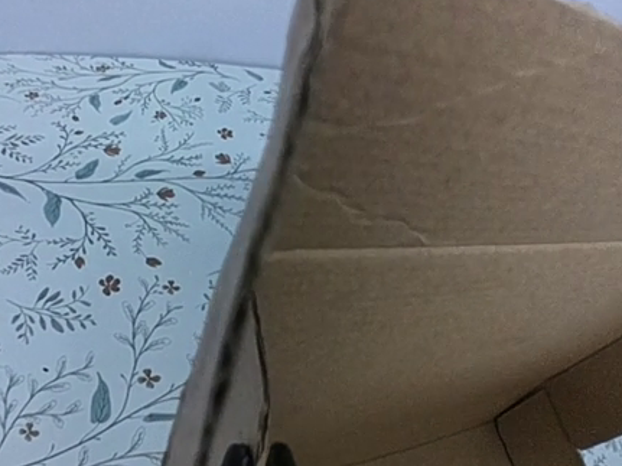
the spot at pixel [45, 427]-the spot at pixel [80, 95] closer to camera - the spot at pixel [45, 427]
farther target (the spot at pixel [0, 7], the spot at pixel [119, 245]) - the spot at pixel [0, 7]
depth at the spot at pixel [221, 194] - 0.432 m
lens-to-spot at pixel [126, 123] distance - 0.457 m
distance from the spot at pixel [80, 95] to the spot at pixel [126, 123] - 0.069 m
the spot at pixel [616, 13] depth estimate - 0.645 m
